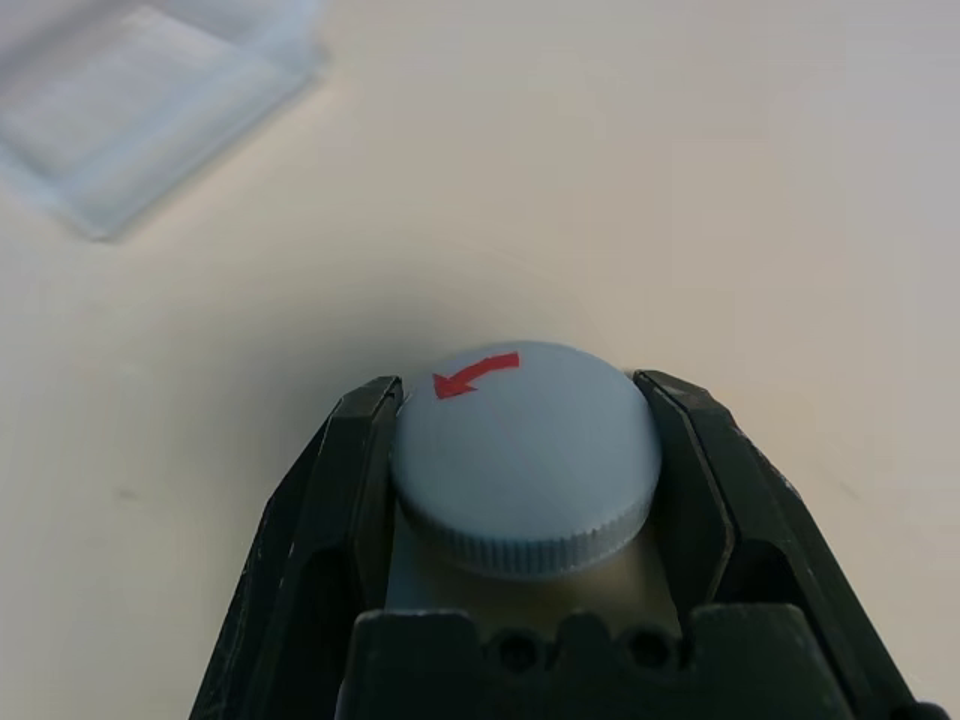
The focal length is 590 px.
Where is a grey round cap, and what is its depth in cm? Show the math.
Position in the image: (528, 443)
Edges: (398, 491), (654, 427)
Size in pixels = √((654 − 398)² + (491 − 427)²) = 264 px
True size ≈ 4.7 cm
Depth = focal length × true size ÷ size in pixels = 590 × 4.7 ÷ 264 = 10.5 cm
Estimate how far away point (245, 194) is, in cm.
18.2
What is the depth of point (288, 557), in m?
0.075
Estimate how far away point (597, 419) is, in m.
0.106
